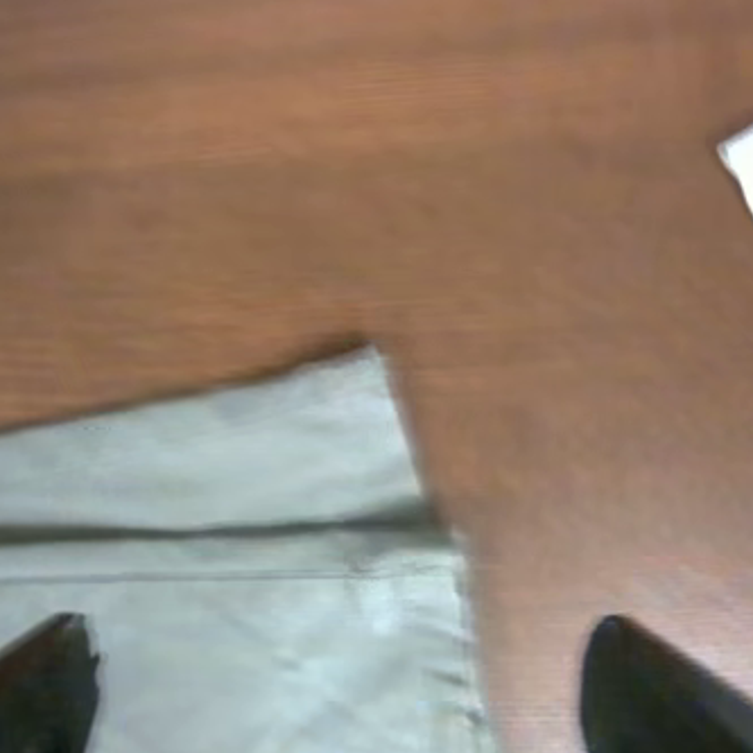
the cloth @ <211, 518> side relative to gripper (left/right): Left
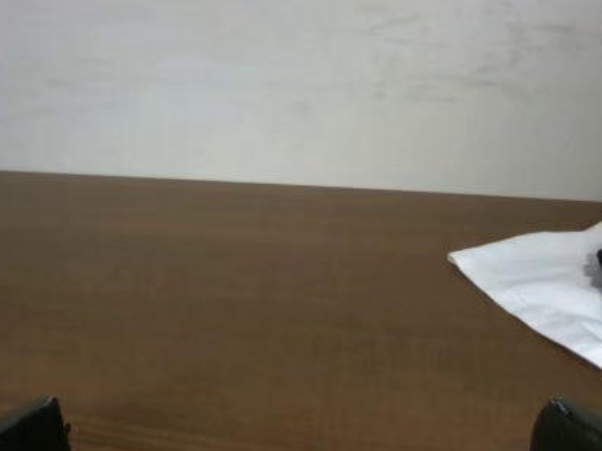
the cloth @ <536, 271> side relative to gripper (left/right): Right
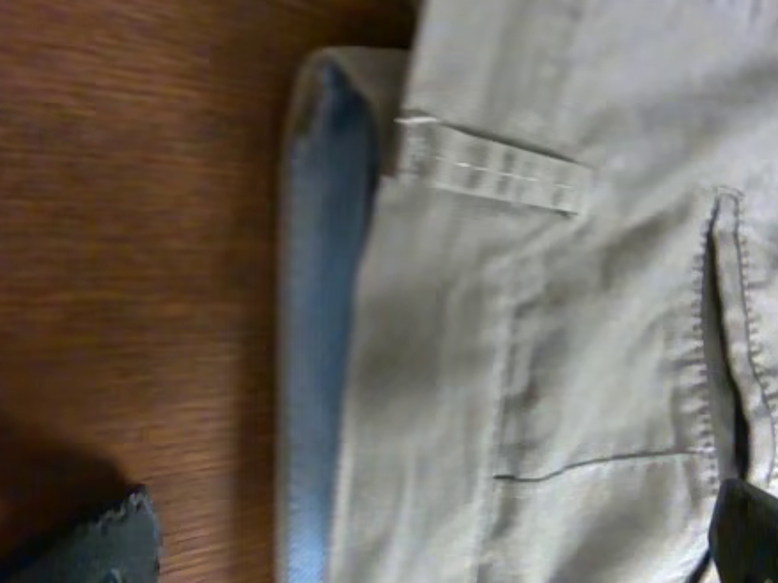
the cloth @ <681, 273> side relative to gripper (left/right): Right
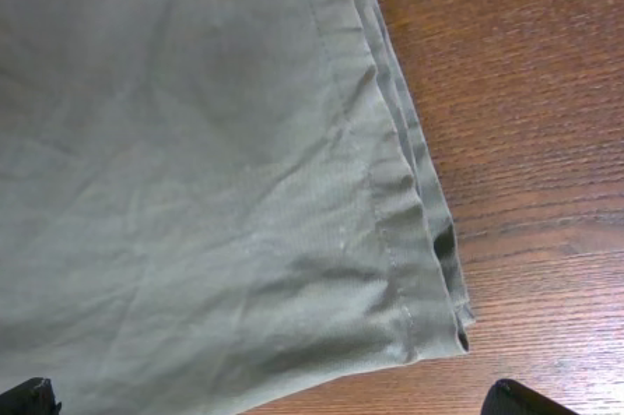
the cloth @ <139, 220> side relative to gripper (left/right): Left
